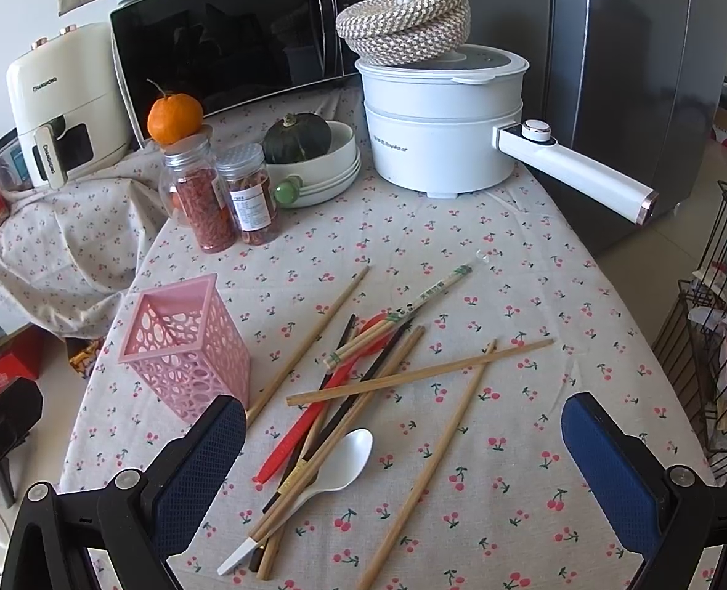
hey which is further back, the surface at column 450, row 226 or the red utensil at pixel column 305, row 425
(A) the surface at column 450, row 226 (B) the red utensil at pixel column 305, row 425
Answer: A
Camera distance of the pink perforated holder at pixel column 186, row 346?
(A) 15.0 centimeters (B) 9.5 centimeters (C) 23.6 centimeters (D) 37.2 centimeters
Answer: C
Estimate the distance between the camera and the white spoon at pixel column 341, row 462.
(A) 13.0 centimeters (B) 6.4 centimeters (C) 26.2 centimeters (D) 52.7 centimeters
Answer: C
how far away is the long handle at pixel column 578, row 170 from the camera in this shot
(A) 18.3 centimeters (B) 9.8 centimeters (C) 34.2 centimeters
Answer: C
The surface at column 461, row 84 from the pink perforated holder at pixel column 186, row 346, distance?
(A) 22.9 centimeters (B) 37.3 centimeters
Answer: B
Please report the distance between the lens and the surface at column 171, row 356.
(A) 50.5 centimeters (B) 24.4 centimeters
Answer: B
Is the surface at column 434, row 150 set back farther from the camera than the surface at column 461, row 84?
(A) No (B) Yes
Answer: B
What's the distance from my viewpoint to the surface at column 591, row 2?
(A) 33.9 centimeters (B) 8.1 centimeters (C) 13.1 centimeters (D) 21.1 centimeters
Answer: A
